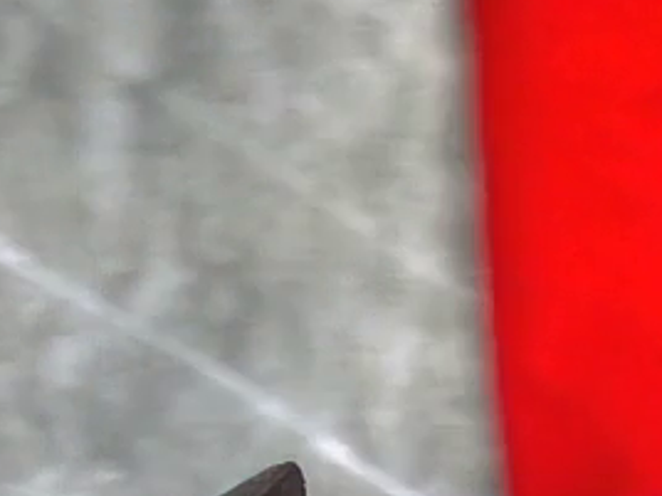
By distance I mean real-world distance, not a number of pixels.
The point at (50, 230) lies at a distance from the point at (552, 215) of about 92 millimetres.
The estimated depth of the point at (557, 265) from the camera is 185 millimetres.
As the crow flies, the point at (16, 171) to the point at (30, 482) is 58 millimetres.
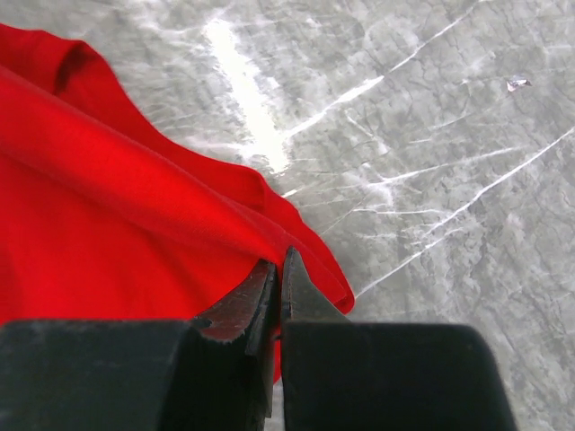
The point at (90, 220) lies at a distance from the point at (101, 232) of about 9 millimetres.
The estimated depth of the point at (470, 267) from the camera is 226 millimetres.
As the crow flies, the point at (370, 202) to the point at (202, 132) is 114 millimetres.
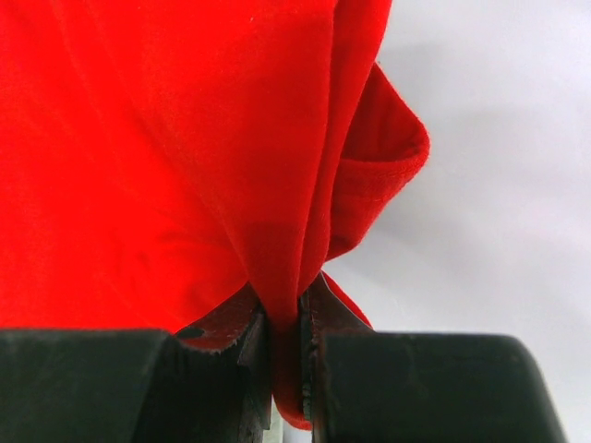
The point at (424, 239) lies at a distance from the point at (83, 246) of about 230 millimetres.
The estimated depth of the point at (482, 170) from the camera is 242 millimetres.
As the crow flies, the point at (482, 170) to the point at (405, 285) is 113 millimetres.
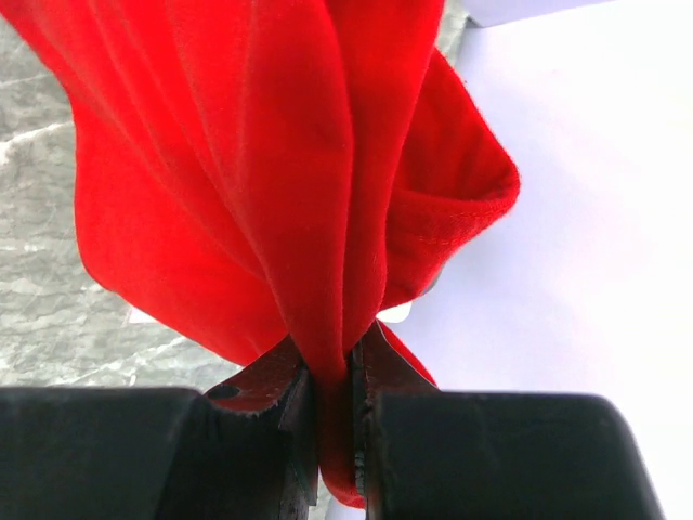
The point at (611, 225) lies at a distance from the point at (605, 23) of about 192 millimetres.
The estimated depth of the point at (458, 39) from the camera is 471 millimetres.
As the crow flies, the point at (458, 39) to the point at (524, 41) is 70 millimetres.
